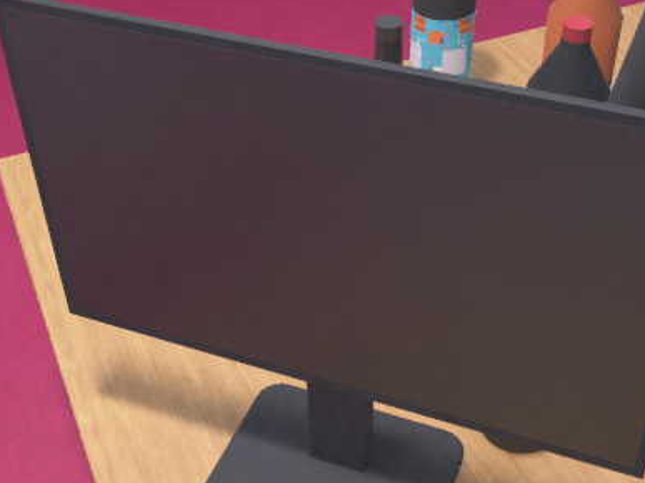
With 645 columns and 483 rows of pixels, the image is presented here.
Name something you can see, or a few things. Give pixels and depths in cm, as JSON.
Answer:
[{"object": "monitor", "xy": [367, 255], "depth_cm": 77.3}]

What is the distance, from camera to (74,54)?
76.1cm

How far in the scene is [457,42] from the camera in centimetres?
137.3

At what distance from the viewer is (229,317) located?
883 millimetres

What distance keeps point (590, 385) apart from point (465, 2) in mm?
715

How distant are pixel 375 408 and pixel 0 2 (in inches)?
21.20

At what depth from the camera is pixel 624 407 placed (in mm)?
767

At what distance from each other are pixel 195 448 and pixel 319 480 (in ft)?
0.433

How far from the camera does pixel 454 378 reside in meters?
0.821

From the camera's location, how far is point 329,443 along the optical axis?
0.958 m

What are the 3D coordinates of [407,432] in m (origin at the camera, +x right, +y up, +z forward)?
(0.084, -0.189, 1.002)

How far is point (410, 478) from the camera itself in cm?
96.0

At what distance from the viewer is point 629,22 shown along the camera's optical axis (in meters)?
1.655

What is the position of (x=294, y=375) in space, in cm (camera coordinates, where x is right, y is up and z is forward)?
(-2.5, -11.9, 89.9)

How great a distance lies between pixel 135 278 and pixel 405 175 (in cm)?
30.5
